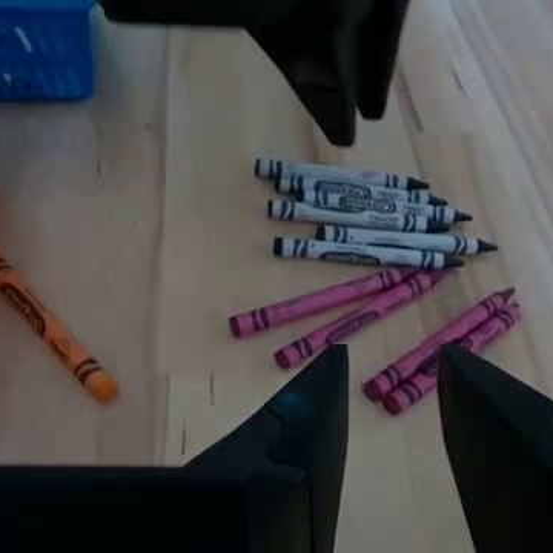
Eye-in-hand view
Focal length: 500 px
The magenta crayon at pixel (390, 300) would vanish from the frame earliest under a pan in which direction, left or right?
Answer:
left
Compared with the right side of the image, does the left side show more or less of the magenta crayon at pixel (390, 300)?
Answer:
less
